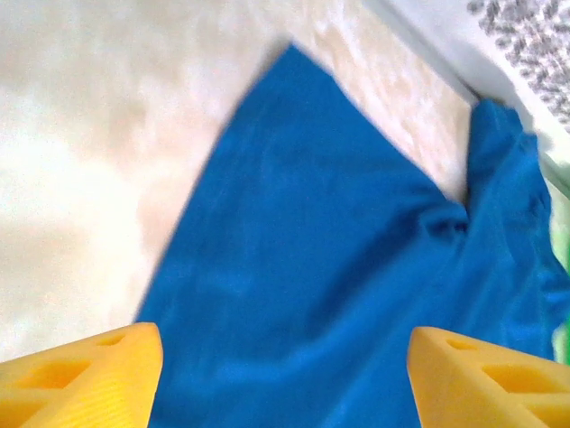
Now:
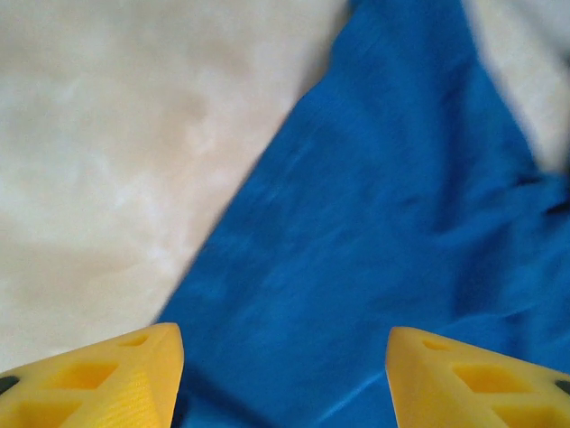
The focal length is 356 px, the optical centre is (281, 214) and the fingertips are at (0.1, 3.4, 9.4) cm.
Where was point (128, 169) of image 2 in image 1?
[81, 157]
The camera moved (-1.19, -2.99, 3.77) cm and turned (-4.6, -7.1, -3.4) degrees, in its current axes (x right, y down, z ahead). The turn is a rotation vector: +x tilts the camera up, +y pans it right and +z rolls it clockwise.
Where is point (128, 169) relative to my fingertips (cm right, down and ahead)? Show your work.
Same point in image 1: (81, 157)
Lens distortion: small
With the camera's turn undone = (81, 157) rotated by (4.6, 7.1, 3.4) degrees = (137, 121)
Shift in y = 121 - 169 = -48 px
Pixels from centre = 121 - 214 = -93 px
Depth = (focal length × move down - pixels from centre × move ahead) / shift = (356 × (-2.99) - (-93) × 3.77) / (-48) = (-1064.44 - (-350.61)) / (-48) = -713.83 / (-48) = 14.9 cm
Right of the camera = (x - centre x) × depth / focal length = (128 - 281) × 14.9 / 356 = -6.4 cm
Down from the camera = (y - centre y) × depth / focal length = (169 - 214) × 14.9 / 356 = -1.9 cm
From the fingertips = (right, down, depth) - fingertips = (-6.4, -1.9, 14.9) - (0.1, 3.4, 9.4) = (-6.5, -5.3, 5.5) cm
If I closed now, would that point be between the fingertips? no
